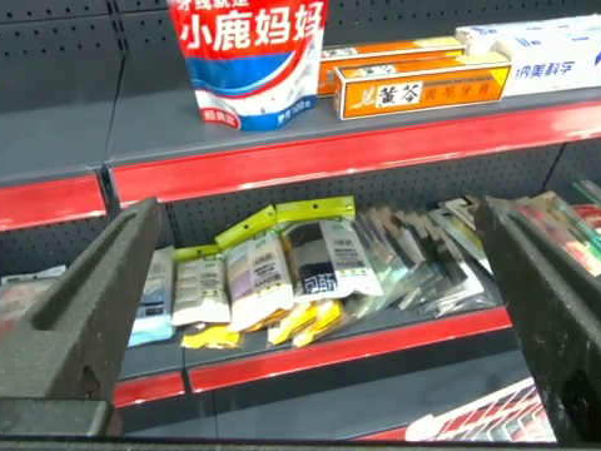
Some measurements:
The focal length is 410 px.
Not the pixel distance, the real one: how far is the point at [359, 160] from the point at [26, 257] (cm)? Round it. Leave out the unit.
70
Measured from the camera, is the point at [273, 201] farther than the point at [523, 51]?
Yes.
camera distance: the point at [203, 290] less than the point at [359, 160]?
No.
